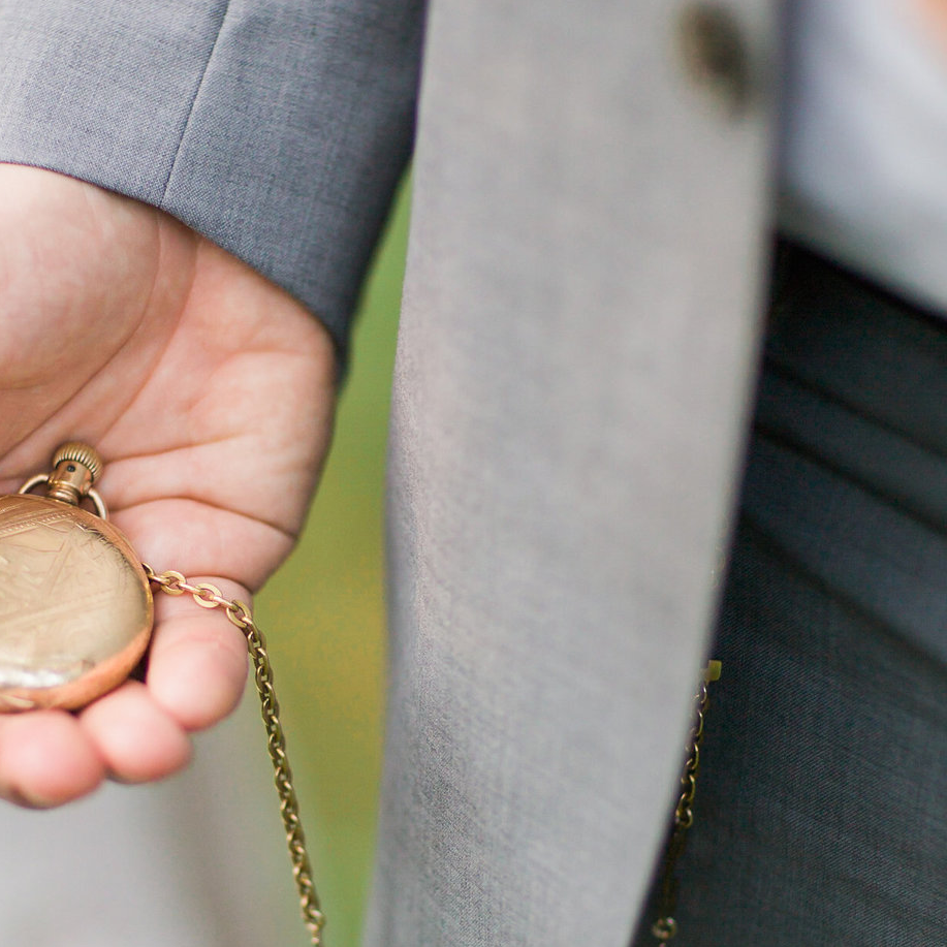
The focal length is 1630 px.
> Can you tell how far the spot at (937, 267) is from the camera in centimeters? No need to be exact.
27
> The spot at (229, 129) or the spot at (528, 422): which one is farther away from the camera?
spot at (229, 129)
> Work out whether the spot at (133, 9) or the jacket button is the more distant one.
spot at (133, 9)
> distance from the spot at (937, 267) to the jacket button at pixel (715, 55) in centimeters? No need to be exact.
6
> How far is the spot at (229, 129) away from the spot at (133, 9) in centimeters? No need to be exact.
3
